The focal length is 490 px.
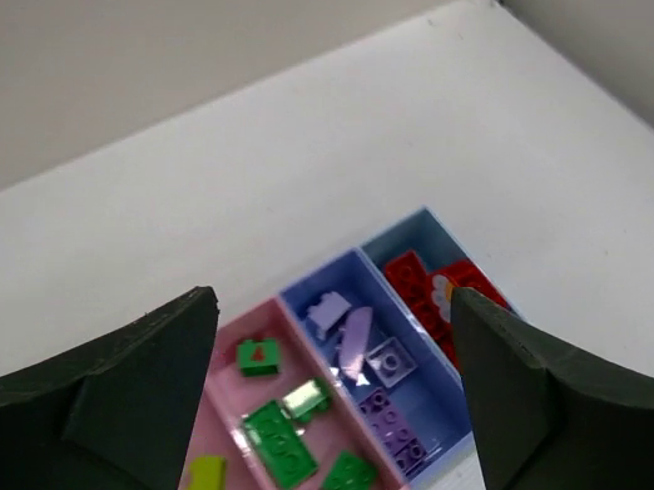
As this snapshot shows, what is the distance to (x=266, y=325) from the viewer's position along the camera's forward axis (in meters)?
0.40

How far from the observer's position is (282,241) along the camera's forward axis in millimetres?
478

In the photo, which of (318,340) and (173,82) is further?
(173,82)

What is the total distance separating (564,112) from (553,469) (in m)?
0.59

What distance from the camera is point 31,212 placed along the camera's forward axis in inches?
19.03

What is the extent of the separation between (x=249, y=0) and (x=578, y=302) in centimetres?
43.3

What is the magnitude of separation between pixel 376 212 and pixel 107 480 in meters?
0.43

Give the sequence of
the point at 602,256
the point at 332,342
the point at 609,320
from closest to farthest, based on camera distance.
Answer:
the point at 332,342 → the point at 609,320 → the point at 602,256

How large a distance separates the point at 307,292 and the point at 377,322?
68mm

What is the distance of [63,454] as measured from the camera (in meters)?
0.07

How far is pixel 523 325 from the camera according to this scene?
0.11m

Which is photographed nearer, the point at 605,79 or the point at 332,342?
the point at 332,342

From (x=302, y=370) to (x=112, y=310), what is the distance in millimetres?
178

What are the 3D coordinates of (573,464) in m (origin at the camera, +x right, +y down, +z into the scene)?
(0.035, 0.031, 0.068)

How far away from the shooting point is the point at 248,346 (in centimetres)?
39.2

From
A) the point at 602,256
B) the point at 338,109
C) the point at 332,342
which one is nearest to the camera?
the point at 332,342

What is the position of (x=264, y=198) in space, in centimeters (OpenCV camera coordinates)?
(-6.2, -4.7, 50.0)

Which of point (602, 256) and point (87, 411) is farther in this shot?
point (602, 256)

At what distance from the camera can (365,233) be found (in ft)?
1.59

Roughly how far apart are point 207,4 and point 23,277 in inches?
11.86

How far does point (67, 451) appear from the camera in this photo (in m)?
0.07

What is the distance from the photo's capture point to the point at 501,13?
0.66m

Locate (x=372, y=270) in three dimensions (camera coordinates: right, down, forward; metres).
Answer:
(0.037, 0.020, 0.389)
